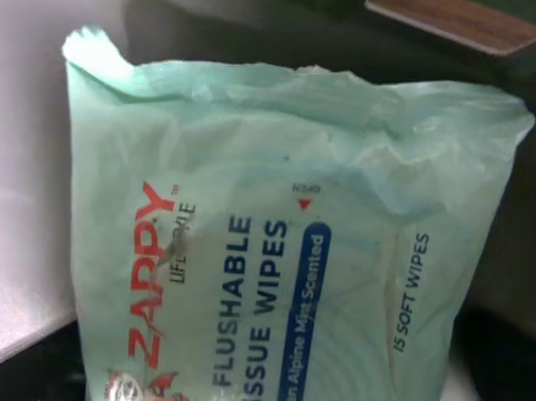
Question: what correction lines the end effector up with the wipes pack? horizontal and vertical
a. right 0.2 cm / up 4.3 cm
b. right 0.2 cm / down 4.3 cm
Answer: a.

